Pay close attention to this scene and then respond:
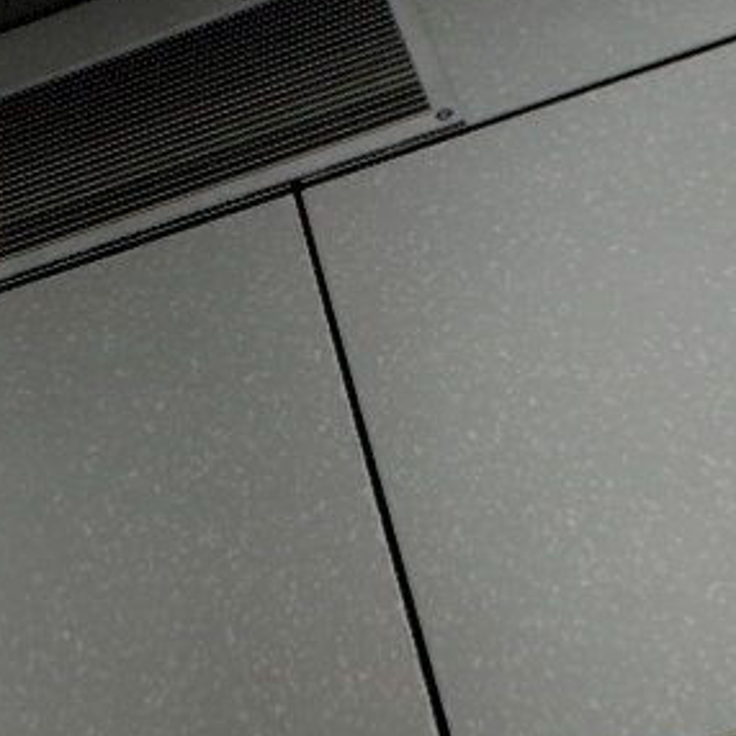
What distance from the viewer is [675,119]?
1.37m

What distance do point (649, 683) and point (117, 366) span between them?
93 centimetres

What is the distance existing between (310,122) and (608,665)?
1.02 meters

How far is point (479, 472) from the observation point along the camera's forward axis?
3.88 feet

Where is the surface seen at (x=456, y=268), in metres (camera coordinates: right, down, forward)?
(0.14, -0.16, 1.33)

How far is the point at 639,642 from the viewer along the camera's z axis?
105 cm

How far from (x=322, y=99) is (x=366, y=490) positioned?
2.48 ft

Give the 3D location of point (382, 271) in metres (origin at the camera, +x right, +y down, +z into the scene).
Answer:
(0.02, -0.16, 1.35)

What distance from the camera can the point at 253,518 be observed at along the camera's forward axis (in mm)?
1216

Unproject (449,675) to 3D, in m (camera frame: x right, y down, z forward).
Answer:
(0.10, 0.40, 1.08)

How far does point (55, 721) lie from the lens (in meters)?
1.14

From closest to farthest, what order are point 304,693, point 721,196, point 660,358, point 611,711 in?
point 611,711, point 304,693, point 660,358, point 721,196

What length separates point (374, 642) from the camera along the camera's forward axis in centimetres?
111

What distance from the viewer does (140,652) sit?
3.82 feet

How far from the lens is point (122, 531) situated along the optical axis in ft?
4.09

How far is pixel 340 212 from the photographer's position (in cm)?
142

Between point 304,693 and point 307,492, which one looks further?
point 307,492

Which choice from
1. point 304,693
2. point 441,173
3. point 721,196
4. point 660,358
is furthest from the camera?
point 441,173

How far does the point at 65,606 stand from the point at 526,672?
67 centimetres

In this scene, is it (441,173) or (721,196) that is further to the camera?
(441,173)

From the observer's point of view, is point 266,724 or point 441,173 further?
point 441,173

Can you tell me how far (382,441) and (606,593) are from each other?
369 millimetres

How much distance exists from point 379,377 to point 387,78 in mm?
598
